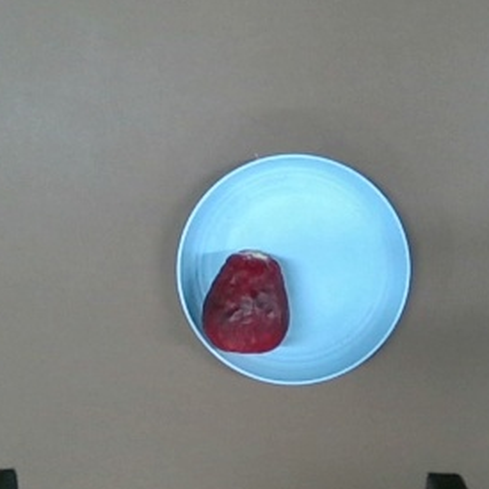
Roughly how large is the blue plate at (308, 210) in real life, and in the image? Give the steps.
Physical size ≈ 19.8 cm
Opposite edges: (178, 270), (409, 270)
Size in the image = 409 - 178 = 231 px
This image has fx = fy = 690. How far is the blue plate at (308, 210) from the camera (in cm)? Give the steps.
Distance = focal length × physical size / size in the image = 690 × 19.8 / 231 = 59.1 cm
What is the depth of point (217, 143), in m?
0.599
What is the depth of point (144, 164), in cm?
60.1
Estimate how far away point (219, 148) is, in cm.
60.0
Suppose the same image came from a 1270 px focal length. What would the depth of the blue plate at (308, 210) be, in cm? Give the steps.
Distance = focal length × physical size / size in the image = 1270 × 19.8 / 231 = 108.9 cm
